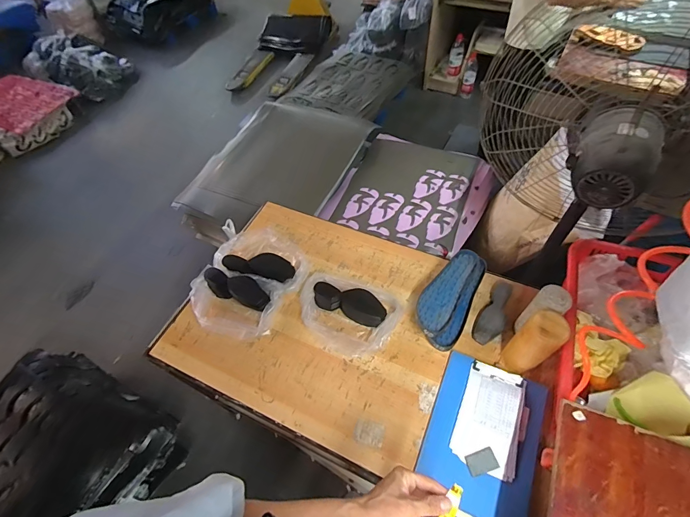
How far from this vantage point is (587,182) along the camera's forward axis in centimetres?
76.0

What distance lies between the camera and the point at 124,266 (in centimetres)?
229.0

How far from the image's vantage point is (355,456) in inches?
31.70

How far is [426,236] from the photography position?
1594 millimetres

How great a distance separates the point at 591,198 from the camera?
781 mm

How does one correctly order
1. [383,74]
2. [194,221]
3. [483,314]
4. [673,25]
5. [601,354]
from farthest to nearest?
[383,74] → [194,221] → [673,25] → [483,314] → [601,354]

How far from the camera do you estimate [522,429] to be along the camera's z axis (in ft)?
2.628

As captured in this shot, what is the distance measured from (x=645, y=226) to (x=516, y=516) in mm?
927

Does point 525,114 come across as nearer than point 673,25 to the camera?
No

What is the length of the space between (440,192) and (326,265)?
2.928 ft

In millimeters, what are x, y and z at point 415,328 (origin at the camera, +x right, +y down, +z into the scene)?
(190, 188, 971)

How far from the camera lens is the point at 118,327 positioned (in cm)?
177.7

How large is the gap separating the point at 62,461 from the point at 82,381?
259 mm

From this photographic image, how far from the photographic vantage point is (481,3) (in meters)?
2.332

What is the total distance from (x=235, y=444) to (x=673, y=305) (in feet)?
4.938

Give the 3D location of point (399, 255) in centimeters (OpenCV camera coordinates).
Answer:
(16.9, -1.0, 111.1)

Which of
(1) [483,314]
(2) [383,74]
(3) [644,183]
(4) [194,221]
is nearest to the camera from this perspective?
(3) [644,183]

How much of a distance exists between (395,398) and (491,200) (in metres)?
1.339

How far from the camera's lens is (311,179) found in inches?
68.52

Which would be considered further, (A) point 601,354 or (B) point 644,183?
(A) point 601,354

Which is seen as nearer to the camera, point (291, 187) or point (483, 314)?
point (483, 314)

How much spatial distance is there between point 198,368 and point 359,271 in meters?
0.519

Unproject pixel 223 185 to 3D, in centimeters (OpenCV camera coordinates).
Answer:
(-59.3, -35.5, 175.4)
